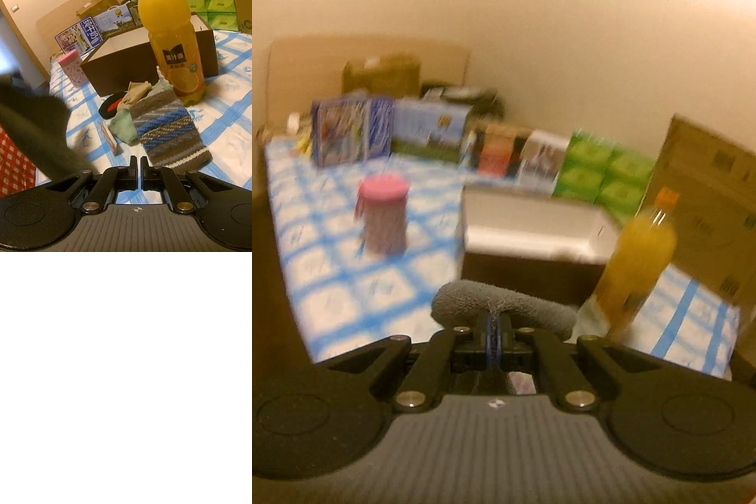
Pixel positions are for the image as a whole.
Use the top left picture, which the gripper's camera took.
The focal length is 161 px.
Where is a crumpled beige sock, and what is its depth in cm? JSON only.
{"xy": [136, 95], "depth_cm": 35.5}
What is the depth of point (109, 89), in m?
0.443
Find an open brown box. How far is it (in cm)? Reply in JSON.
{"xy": [125, 67], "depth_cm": 37.8}
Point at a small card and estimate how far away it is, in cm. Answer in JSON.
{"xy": [110, 138], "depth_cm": 30.2}
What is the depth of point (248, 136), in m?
0.216
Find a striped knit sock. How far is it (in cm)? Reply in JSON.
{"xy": [168, 127], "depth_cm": 25.5}
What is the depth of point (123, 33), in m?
0.538
